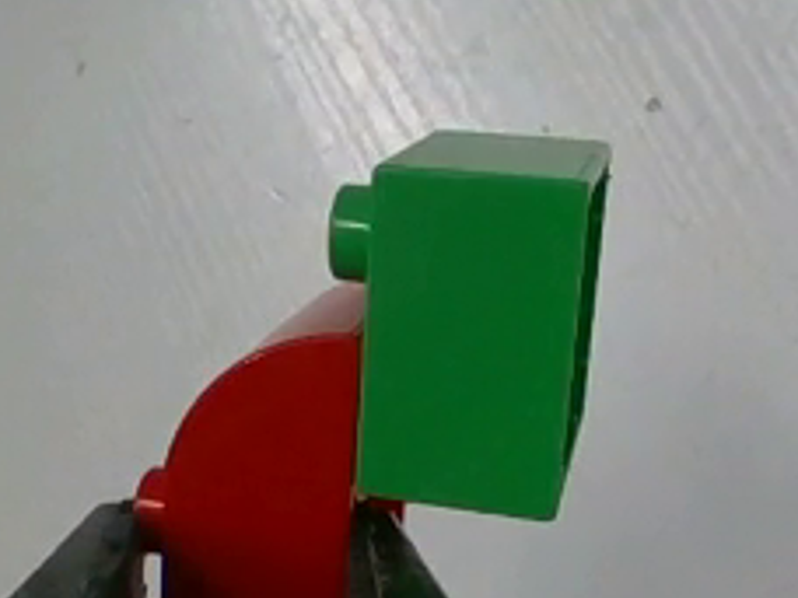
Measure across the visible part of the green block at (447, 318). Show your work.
Actual size ≈ 2.0 cm
Opposite edges: (366, 311), (593, 333)
Apparent size = √((593 − 366)² + (333 − 311)²) = 228 px
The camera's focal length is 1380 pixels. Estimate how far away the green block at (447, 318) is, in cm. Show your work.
Depth = focal length × actual size ÷ apparent size = 1380 × 2.0 ÷ 228 = 12.1 cm
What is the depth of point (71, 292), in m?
0.35
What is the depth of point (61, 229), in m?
0.35
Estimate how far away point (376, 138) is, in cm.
30.8
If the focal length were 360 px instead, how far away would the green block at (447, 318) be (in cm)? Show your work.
Depth = focal length × actual size ÷ apparent size = 360 × 2.0 ÷ 228 = 3.2 cm
